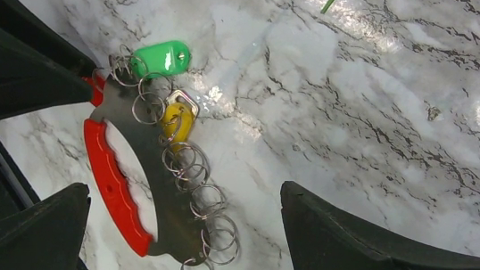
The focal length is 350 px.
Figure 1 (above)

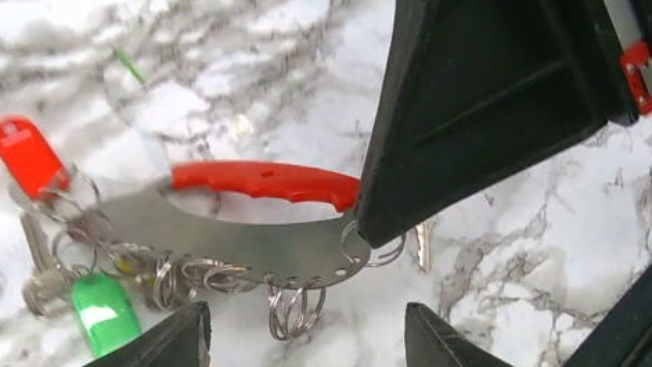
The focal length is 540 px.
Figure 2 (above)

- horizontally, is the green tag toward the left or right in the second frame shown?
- Left.
